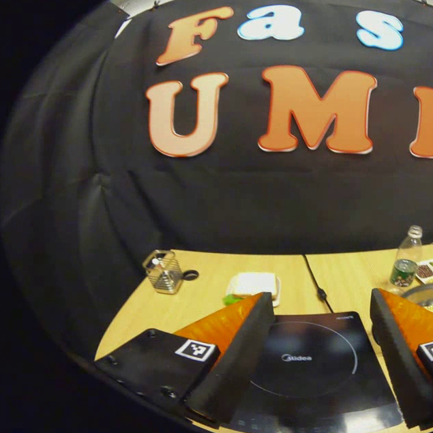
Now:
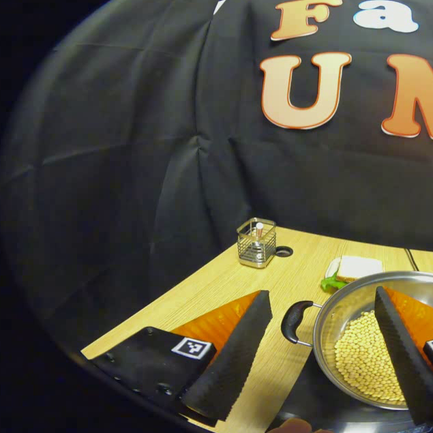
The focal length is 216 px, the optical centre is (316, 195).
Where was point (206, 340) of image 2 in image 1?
on the gripper
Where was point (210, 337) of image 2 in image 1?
on the gripper
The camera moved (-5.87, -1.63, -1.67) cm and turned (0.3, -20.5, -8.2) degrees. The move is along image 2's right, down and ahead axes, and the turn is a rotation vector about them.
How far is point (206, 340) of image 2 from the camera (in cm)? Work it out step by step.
Match in image 1: it moves with the camera, so can't triangulate
Depth by eye ≈ 6.7 cm
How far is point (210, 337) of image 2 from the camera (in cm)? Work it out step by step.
Match in image 1: it moves with the camera, so can't triangulate
Depth by eye ≈ 7.1 cm
